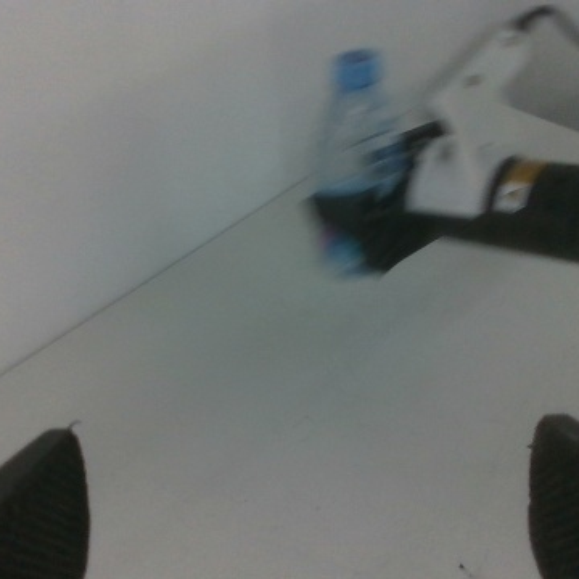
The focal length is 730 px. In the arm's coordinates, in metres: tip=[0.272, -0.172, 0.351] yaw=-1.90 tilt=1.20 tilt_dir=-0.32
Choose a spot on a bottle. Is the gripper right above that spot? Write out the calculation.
Bottle: at (364, 163)
Where the gripper would land: below the image
Gap right in the image ≈ 0.044 m
Gap up in the image ≈ 0.323 m
Image right, in the arm's axes = (cos(yaw), sin(yaw)) = (cos(-1.90), sin(-1.90)) = (-0.323, -0.946)
Image up, in the arm's axes = (-sin(yaw), cos(yaw)) = (0.946, -0.323)
Move = gap right · image right + gap up · image up = 0.044 · (-0.323, -0.946) + 0.323 · (0.946, -0.323) = (0.291, -0.146) m
Goal = tip + move = (0.272, -0.172) + (0.291, -0.146) = (0.563, -0.318) m
Distance to move = √(0.291² + (-0.146)²) = 0.326 m
Lined up (within 0.02 m)? 0.326 ≥ 0.02, so no
